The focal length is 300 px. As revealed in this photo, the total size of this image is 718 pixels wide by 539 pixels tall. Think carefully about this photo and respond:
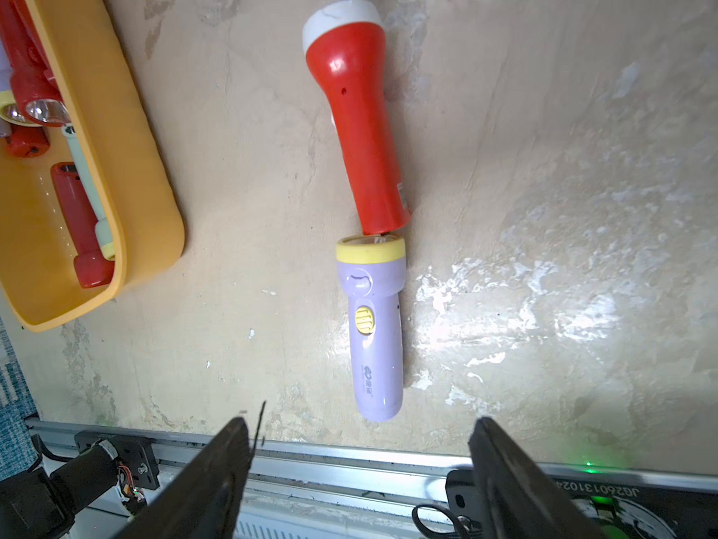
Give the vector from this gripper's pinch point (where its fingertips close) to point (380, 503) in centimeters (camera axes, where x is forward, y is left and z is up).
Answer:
(18.1, -1.8, -14.8)

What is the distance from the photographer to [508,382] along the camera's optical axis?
0.207 meters

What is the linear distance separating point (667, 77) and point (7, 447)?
1036 millimetres

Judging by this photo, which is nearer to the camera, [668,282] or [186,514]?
[186,514]

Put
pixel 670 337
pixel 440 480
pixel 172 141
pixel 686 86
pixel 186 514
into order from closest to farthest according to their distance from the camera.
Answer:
pixel 186 514
pixel 686 86
pixel 670 337
pixel 440 480
pixel 172 141

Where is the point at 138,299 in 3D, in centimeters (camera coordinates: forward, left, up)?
(36.5, 26.4, -3.4)

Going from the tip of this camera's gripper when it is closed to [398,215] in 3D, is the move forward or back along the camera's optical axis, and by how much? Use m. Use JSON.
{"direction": "forward", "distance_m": 0.089}

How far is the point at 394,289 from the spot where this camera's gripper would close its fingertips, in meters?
0.107

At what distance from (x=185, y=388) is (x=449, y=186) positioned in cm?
36.4

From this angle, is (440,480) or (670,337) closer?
(670,337)

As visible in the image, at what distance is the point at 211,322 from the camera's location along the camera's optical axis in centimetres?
32.0

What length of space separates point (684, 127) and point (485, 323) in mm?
136

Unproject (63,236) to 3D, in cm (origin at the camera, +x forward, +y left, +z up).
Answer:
(39.4, 38.2, 3.9)

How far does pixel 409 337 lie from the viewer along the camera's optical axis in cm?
23.0

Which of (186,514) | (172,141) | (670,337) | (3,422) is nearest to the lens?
(186,514)

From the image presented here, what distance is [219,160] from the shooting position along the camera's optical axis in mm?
270

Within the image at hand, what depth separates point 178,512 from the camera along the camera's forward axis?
62 millimetres

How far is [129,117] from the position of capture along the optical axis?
276 mm

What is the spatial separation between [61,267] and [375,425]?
432 mm

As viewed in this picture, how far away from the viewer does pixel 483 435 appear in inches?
3.50

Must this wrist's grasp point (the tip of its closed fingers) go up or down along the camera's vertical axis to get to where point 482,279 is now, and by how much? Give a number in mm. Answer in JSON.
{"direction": "up", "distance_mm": 44}

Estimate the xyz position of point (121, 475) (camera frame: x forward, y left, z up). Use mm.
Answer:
(451, 349, -283)

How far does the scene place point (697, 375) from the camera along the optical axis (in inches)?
6.47

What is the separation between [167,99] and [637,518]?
18.92 inches

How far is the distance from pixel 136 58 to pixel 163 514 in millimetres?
364

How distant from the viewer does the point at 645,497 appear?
200 millimetres

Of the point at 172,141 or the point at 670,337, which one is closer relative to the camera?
the point at 670,337
